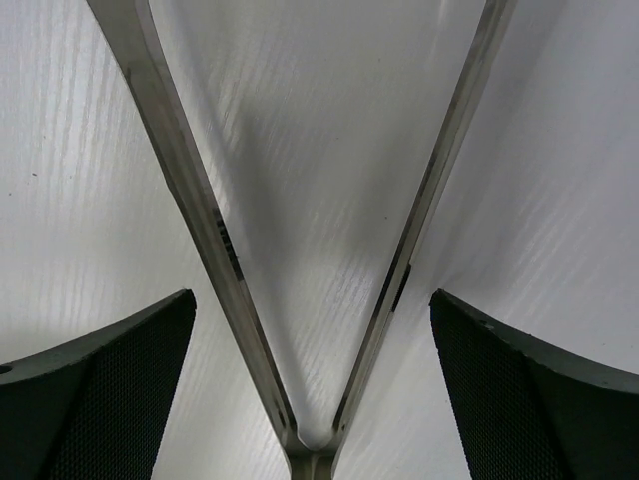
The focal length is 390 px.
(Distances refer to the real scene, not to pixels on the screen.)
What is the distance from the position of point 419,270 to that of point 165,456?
0.176 metres

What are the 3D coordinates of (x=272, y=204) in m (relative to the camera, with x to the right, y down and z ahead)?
(-0.017, -0.014, 0.142)

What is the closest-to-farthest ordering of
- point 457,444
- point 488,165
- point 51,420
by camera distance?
point 51,420
point 488,165
point 457,444

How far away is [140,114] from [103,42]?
2.3cm

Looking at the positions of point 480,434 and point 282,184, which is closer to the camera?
point 480,434

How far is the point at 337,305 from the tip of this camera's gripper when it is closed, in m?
0.015

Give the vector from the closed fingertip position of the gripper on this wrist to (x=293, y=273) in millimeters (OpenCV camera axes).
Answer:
(-7, -8, 4)

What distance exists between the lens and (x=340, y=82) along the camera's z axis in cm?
12.1

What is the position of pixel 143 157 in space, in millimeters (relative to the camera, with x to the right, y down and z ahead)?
(-63, -31, 139)

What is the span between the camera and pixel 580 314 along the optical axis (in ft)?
0.486

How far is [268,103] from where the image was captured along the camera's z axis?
126 mm

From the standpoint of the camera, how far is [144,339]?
0.107m

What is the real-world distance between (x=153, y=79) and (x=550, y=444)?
5.70 inches

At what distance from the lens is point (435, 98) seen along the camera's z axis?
0.120 meters

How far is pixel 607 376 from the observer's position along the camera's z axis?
74mm

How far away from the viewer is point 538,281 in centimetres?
14.4

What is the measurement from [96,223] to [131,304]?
0.126ft

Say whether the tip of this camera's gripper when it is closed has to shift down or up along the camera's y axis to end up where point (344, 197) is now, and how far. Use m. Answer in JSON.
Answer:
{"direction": "up", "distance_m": 0.036}

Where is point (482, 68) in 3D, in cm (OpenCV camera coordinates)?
(4.9, -5.2, 11.5)

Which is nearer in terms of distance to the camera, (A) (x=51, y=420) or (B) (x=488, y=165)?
(A) (x=51, y=420)

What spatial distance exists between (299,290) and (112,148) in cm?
8.6

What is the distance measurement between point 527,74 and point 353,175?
6.0 centimetres

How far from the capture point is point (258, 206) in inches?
5.62

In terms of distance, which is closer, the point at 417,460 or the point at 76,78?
the point at 76,78

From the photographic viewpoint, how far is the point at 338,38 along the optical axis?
116 millimetres

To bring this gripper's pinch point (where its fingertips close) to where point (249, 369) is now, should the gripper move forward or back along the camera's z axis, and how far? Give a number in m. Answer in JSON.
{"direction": "forward", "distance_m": 0.029}

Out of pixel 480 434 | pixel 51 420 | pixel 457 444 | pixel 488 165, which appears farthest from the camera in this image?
pixel 457 444
